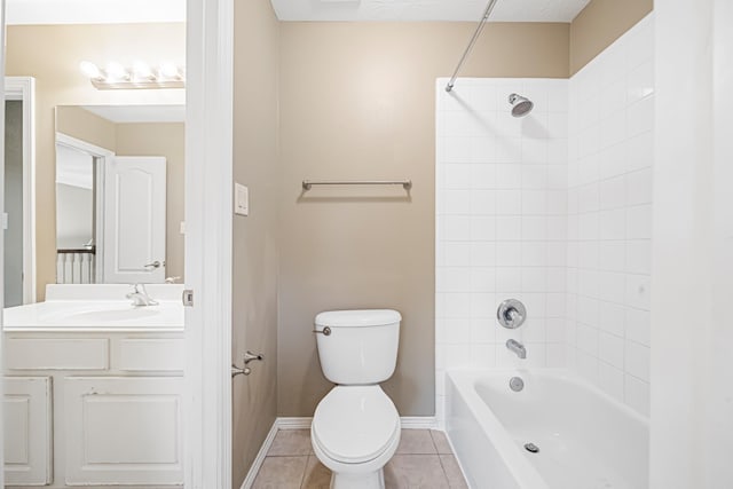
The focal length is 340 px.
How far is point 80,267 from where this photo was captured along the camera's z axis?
181 centimetres

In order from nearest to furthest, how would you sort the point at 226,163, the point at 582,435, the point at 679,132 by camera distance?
the point at 679,132 < the point at 226,163 < the point at 582,435

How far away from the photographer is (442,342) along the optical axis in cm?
200

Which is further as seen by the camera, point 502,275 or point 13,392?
point 502,275

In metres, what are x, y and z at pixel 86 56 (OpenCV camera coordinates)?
(-1.51, -1.01, 1.83)

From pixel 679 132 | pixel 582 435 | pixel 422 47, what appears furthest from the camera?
pixel 422 47

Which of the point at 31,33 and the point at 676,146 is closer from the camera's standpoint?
the point at 676,146

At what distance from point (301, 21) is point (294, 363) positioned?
201 cm

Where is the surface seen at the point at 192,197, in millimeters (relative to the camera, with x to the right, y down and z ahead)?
(-587, -159, 1149)

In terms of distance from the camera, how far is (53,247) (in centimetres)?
180

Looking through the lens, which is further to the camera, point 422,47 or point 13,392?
point 422,47

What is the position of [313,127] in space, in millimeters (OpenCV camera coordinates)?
(-314, -689, 2006)

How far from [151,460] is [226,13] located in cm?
181

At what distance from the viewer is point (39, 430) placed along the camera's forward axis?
4.58 feet

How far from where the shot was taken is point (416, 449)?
1.81 m

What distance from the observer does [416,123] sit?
6.57 ft

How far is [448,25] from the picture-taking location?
6.54ft

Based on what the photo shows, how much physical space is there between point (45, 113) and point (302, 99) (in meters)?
1.35

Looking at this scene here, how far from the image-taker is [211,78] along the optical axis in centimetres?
116

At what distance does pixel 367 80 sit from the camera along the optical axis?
2.00 m

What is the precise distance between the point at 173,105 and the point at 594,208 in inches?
90.3

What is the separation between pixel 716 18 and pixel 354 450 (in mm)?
1370

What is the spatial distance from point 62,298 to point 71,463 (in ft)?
2.71
